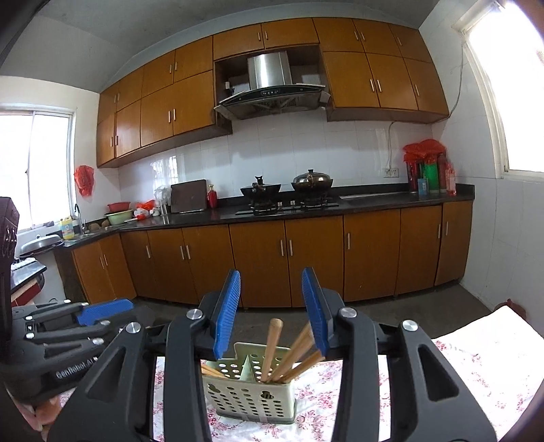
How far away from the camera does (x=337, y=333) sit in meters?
0.07

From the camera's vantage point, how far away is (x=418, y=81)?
1123 millimetres

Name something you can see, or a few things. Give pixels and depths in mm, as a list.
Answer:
- wooden sticks (272, 347): 132 mm
- pale green perforated utensil caddy (250, 391): 184 mm

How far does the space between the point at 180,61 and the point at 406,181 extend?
2.36m

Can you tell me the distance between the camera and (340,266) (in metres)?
1.31

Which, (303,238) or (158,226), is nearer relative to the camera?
(303,238)

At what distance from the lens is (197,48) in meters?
1.32

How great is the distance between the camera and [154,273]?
1.56 m

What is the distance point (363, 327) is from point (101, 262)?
1.92m

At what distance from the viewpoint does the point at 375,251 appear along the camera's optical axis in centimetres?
125.9

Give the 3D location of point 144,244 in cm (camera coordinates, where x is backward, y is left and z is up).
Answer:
(-151.8, 105.9, -19.4)

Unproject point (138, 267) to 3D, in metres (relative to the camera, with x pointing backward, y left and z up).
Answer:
(-1.587, 1.203, -0.422)

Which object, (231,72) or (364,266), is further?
(231,72)

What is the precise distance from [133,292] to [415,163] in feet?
9.37

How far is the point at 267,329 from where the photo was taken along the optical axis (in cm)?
128.2

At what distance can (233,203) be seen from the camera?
74.15 inches

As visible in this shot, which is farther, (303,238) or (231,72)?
(231,72)

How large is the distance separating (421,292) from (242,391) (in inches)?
67.88
